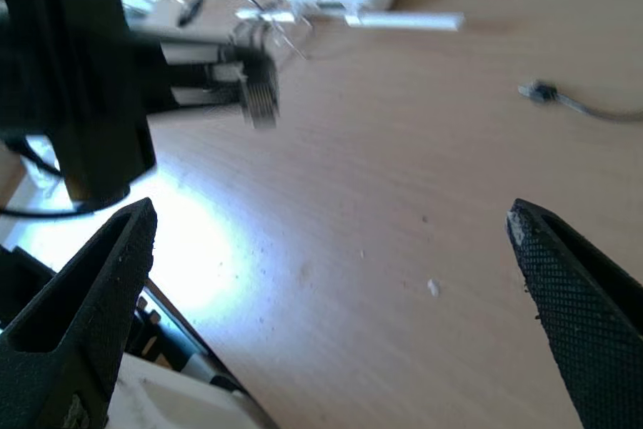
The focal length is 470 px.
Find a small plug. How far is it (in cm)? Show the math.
Location: (540, 91)
Edges: (519, 92), (557, 92)
Size in the image = 557 - 519 = 38 px
True size ≈ 3.0 cm
Distance = focal length × true size / size in the image = 470 × 3.0 / 38 = 37.1 cm
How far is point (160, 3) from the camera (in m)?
1.208
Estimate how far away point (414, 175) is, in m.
0.438
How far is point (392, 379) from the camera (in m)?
0.368
